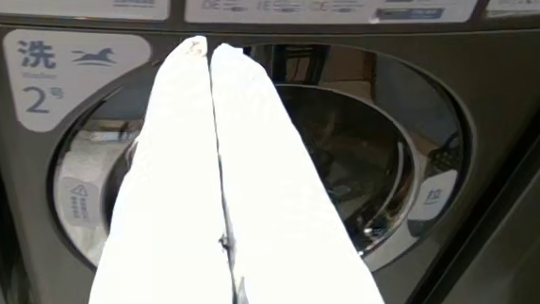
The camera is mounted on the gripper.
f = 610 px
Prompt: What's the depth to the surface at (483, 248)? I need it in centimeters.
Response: Roughly 103.9 cm from the viewpoint.

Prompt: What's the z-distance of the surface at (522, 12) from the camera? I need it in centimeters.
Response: 66.2 cm from the camera.

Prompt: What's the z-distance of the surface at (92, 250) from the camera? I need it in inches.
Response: Roughly 34.2 in.

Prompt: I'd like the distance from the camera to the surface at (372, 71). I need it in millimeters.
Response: The camera is 693 mm from the surface at (372, 71).

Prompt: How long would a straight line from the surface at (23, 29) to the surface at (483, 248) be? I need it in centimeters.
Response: Close to 77.6 cm.

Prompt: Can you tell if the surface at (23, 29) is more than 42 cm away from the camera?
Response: Yes

